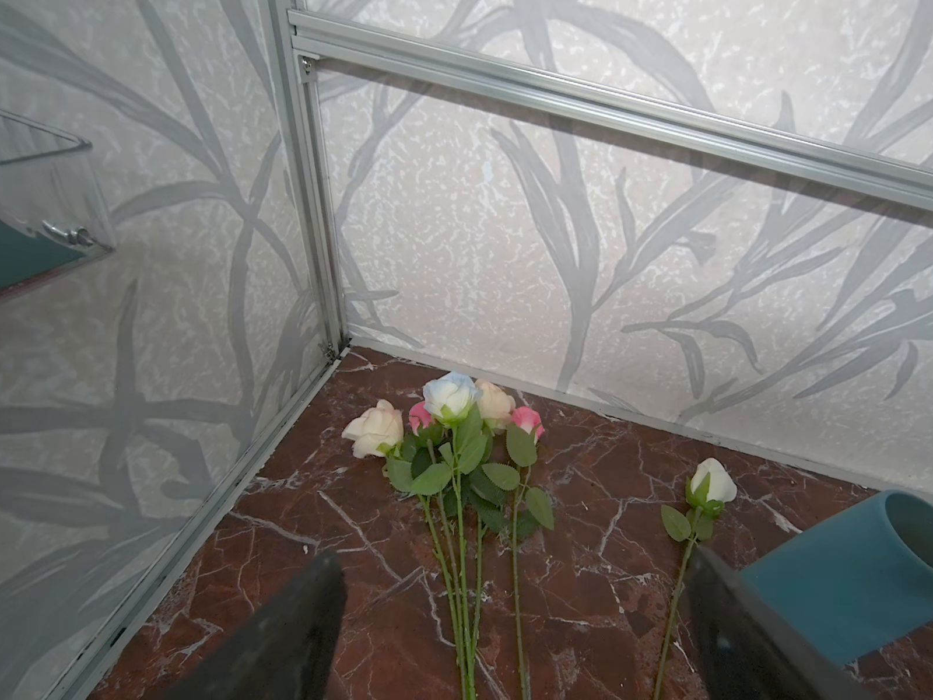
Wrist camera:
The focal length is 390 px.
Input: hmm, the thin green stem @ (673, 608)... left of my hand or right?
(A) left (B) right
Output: B
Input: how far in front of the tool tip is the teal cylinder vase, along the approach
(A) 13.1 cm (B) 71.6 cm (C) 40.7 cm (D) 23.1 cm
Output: A
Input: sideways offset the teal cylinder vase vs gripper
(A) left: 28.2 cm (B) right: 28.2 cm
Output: B
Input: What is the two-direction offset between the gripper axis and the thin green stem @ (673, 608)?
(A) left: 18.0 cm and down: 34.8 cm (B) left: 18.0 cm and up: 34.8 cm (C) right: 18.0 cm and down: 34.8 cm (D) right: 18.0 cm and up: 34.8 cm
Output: C
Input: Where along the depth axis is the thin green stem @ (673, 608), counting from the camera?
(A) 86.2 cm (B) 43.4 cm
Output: B
